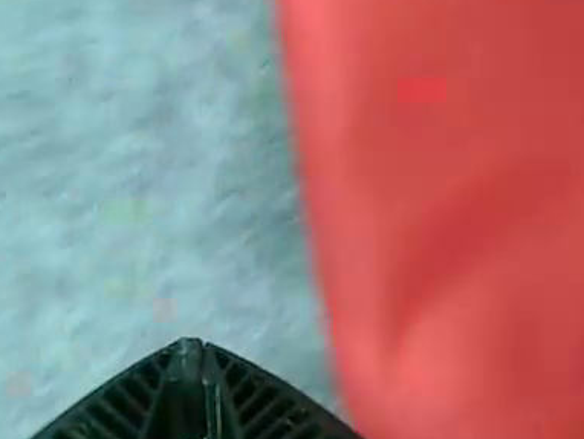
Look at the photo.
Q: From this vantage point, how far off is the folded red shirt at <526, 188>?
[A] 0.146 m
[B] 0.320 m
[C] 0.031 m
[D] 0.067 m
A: [A] 0.146 m
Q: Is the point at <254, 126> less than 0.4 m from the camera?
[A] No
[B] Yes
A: [B] Yes
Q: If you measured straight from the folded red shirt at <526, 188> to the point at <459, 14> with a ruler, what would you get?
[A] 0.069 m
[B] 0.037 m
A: [B] 0.037 m
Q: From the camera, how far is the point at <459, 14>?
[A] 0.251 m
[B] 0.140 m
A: [B] 0.140 m
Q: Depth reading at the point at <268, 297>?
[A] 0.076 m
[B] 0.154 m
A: [B] 0.154 m
